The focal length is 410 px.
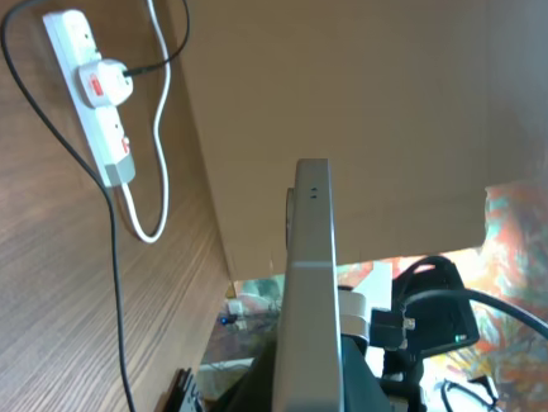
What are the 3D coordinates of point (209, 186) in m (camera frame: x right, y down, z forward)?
(-0.148, -0.044, 0.974)

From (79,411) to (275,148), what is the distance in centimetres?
63.7

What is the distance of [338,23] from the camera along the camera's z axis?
32.57 inches

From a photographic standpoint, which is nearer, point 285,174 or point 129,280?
point 129,280

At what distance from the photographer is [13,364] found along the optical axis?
364 mm

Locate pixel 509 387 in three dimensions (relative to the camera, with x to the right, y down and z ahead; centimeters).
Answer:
(182.5, 140.6, 298.7)

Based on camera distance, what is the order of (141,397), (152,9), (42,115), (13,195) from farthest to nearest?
(152,9) > (141,397) > (42,115) > (13,195)

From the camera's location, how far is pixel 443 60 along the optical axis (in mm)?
834

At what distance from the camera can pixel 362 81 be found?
86.3 cm

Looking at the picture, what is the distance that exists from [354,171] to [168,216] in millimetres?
435

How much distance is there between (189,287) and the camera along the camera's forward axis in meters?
0.775

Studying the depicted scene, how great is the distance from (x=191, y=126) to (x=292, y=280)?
86.3cm

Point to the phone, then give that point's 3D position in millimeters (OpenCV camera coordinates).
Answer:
(311, 302), at (7, 18, 76)

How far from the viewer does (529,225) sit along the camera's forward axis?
252.3cm

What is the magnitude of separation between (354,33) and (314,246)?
2.752ft

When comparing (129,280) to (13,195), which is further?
(129,280)

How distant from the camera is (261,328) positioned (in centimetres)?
270.1

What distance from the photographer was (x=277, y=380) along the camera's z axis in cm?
6.4
